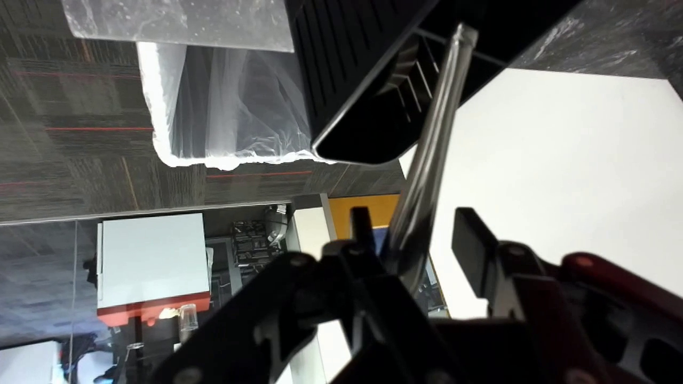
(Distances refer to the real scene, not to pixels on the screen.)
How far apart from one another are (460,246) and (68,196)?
245.5 cm

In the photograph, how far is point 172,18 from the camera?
0.817ft

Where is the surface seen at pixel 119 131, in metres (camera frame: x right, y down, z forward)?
(-0.986, -0.270, 1.724)

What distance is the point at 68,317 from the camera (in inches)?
160.67

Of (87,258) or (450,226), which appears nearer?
(450,226)

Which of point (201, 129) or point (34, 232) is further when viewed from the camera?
point (34, 232)

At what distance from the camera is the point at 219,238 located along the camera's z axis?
3079 mm

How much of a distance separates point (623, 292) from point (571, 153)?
0.592 metres

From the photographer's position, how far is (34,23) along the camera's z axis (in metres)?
1.195

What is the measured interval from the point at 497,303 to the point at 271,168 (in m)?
2.276

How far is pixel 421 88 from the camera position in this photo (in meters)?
0.230

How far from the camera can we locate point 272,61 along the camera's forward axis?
2.667 ft

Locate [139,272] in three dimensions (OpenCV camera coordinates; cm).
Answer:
(-119.5, 46.8, 229.2)

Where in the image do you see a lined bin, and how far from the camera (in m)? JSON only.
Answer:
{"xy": [229, 102], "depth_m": 0.747}

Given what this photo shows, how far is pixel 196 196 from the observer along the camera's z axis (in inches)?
95.05

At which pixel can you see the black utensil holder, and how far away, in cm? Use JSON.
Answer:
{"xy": [347, 58], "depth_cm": 19.0}

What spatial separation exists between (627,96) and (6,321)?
197.64 inches

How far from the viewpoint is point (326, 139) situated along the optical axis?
0.224 metres

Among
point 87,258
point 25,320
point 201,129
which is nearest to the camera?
point 201,129
